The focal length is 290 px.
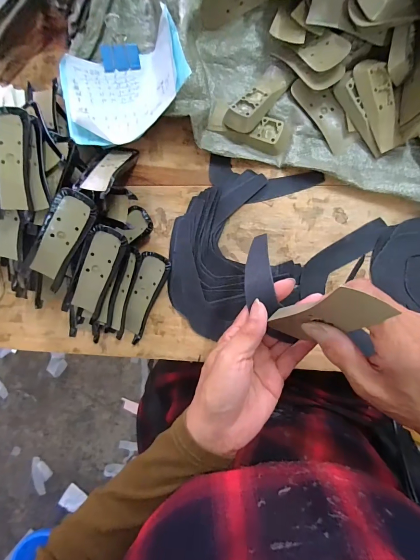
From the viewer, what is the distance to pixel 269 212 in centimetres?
38.8

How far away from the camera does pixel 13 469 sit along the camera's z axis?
112.6 centimetres

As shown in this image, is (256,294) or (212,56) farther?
(212,56)

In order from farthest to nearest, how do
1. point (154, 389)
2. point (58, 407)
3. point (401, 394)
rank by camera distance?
point (58, 407) → point (154, 389) → point (401, 394)

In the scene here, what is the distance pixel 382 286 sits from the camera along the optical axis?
36.1 centimetres

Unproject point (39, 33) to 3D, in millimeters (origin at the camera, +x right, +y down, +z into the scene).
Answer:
(-265, -384, 458)

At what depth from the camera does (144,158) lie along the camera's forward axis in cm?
41.2

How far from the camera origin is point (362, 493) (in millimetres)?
205

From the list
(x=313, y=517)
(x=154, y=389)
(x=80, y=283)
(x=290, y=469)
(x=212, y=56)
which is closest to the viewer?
(x=313, y=517)

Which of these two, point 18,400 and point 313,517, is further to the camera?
point 18,400

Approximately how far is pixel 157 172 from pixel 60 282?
194 mm

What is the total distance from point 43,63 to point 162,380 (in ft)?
1.733

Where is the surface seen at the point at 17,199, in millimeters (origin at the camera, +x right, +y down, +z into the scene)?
(-217, -90, 330)

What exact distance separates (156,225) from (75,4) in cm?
32.1

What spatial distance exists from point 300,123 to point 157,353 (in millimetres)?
353

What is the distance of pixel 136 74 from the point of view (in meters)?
0.417

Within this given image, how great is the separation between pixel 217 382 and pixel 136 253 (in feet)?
0.659

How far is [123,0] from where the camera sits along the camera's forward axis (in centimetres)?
41.6

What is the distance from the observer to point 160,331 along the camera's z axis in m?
0.389

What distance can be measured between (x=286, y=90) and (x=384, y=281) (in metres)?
0.277

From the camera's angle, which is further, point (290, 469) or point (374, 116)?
point (374, 116)

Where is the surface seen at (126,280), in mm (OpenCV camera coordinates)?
(-106, 1, 373)

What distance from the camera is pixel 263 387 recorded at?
0.265 meters
